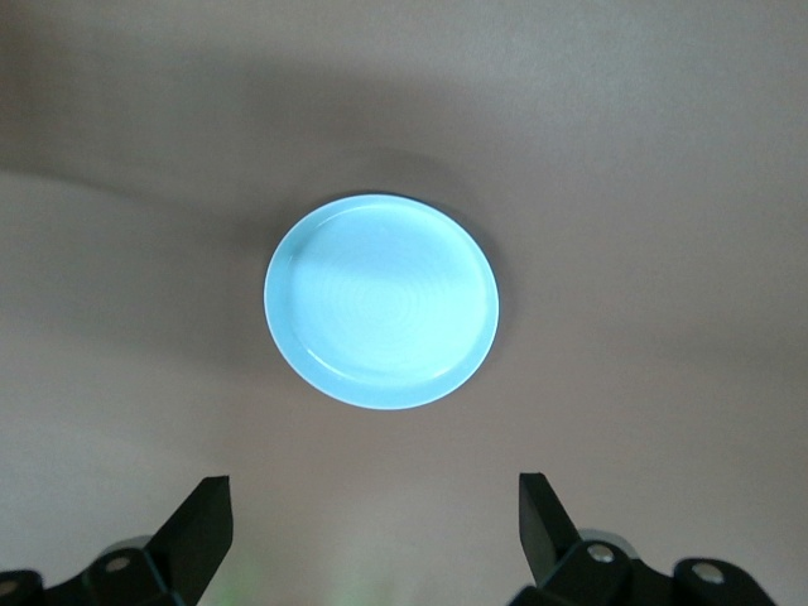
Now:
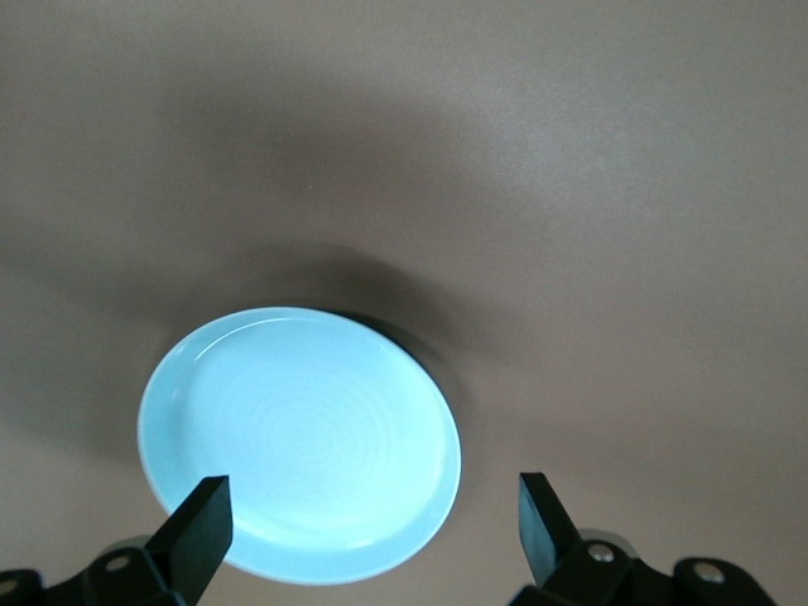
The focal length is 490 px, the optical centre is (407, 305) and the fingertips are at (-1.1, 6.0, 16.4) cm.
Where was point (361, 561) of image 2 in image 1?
[429, 390]
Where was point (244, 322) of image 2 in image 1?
[328, 215]
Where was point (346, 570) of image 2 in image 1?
[418, 397]
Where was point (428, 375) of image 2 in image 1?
[468, 235]
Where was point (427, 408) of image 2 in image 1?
[470, 265]
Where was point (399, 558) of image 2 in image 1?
[457, 384]
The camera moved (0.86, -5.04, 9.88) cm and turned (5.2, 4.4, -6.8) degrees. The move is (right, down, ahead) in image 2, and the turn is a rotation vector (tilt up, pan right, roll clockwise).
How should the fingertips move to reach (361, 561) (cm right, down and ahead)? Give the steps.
Same point in image 1: (429, 390)
Lens distortion: small
Without the rotation = (429, 390) rotated by (-5.2, -4.4, 6.8) degrees = (378, 436)
Parallax in y = 436 - 561 = -125 px
Pixels from centre = 436 - 305 = 131 px
Depth = (focal length * move down - pixels from centre * move ahead) / parallax = (490 * (-5.04) - 131 * 9.88) / (-125) = (-2469.6 - 1294.28) / (-125) = -3763.88 / (-125) = 30.1 cm
Right of the camera: about -2.8 cm
Down from the camera: about 15.9 cm
Offset = (right, down, depth) - fingertips = (-2.8, 15.9, 30.1) - (-1.1, 6.0, 16.4) = (-1.7, 9.9, 13.7) cm
Would closing now pinch that exact spot? no
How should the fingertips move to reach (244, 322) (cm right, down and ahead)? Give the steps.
Same point in image 1: (328, 215)
Lens distortion: small
Without the rotation = (328, 215) rotated by (-5.2, -4.4, 6.8) degrees = (299, 248)
Parallax in y = 248 - 322 = -74 px
Pixels from centre = 248 - 305 = -57 px
Depth = (focal length * move down - pixels from centre * move ahead) / parallax = (490 * (-5.04) - (-57) * 9.88) / (-74) = (-2469.6 - (-563.16)) / (-74) = -1906.44 / (-74) = 25.8 cm
Right of the camera = (x - centre x) * depth / focal length = (244 - 407) * 25.8 / 490 = -8.6 cm
Down from the camera = (y - centre y) * depth / focal length = (322 - 305) * 25.8 / 490 = 0.9 cm
Offset = (right, down, depth) - fingertips = (-8.6, 0.9, 25.8) - (-1.1, 6.0, 16.4) = (-7.5, -5.1, 9.4) cm
Would closing now pinch that exact spot? no
